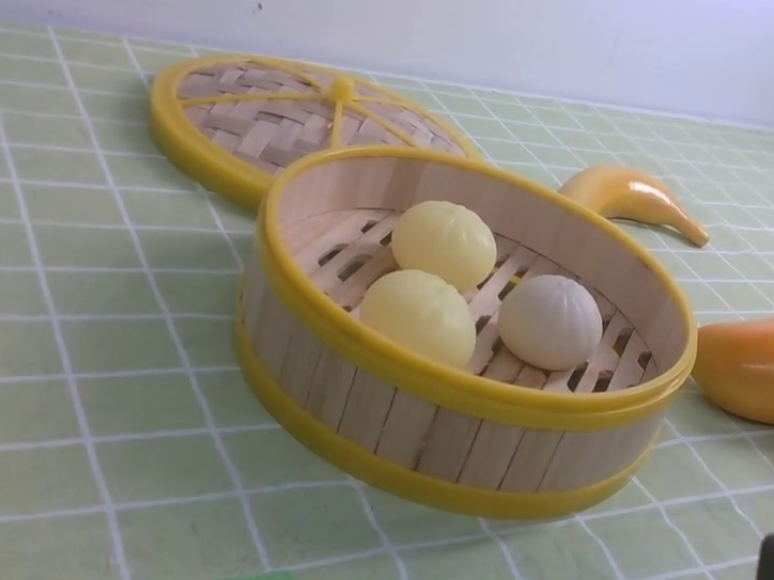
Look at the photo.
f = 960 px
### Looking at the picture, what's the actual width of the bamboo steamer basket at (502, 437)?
7.5 inches

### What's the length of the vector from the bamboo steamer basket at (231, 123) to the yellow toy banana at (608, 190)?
10.4 inches

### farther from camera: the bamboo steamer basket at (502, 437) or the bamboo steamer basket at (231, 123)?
the bamboo steamer basket at (231, 123)

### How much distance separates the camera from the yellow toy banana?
27.0 inches

